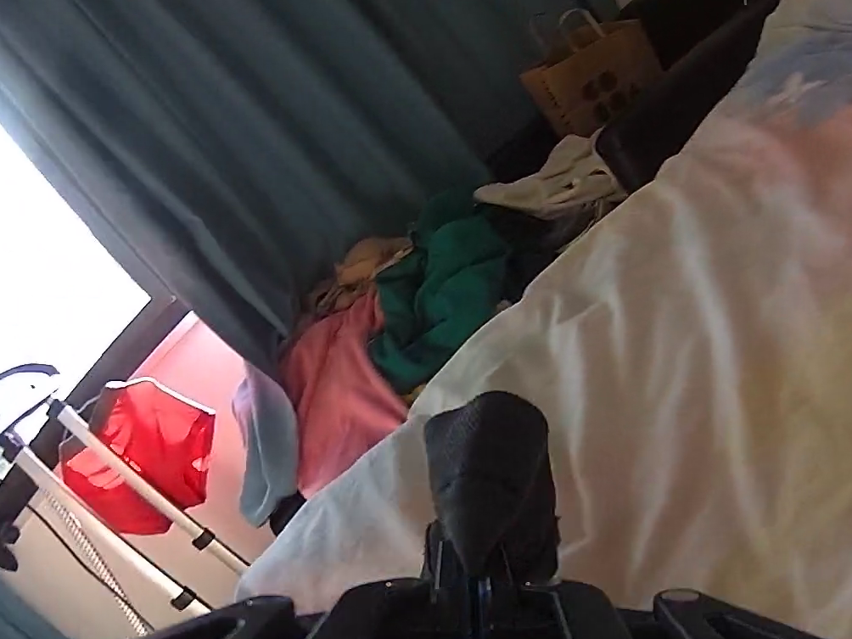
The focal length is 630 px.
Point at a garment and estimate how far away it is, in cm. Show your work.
Position in the image: (441, 291)
Endpoints: (370, 350), (491, 228)
Apparent size = sqrt((491 - 370)**2 + (350 - 228)**2) = 172 px
Physical size ~ 32.4 cm
Distance from the camera = focal length * physical size / apparent size = 630 * 32.4 / 172 = 118.7 cm
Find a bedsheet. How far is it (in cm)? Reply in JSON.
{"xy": [827, 376], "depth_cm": 30.7}
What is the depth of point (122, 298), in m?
1.541
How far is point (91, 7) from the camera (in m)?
1.127
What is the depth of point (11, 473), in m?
1.468
